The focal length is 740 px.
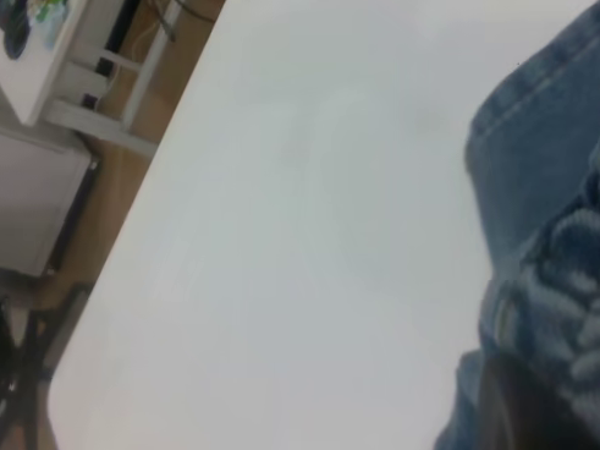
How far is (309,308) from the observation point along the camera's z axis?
439mm

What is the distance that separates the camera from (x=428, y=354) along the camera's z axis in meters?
0.36

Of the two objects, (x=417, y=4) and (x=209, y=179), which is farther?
(x=209, y=179)

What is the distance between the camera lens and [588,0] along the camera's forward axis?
348 millimetres

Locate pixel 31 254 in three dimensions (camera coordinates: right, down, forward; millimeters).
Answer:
(-1182, 132, 3254)

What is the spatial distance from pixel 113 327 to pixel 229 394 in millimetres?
204

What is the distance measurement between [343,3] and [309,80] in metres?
0.06

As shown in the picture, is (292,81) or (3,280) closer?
(292,81)

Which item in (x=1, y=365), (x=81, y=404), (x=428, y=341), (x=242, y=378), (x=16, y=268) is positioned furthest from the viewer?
(x=16, y=268)

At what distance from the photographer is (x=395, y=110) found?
1.405 feet

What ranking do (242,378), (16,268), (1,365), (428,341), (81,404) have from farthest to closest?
1. (16,268)
2. (1,365)
3. (81,404)
4. (242,378)
5. (428,341)

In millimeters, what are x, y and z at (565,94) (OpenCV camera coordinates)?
(115, -57, 326)

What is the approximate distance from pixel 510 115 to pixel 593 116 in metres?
0.04

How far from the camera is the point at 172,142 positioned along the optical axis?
64.6 cm

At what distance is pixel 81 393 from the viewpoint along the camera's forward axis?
661 mm

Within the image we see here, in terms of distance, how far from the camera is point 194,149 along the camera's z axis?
60.9 centimetres

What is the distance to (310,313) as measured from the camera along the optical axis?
0.44m

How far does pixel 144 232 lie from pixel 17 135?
251.8 centimetres

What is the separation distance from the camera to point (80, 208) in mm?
3205

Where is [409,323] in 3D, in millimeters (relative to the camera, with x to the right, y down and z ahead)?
(55, 49, 375)

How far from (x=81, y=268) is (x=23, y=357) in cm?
52.0

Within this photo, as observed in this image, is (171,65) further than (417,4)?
Yes

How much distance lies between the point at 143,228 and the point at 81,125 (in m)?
0.93
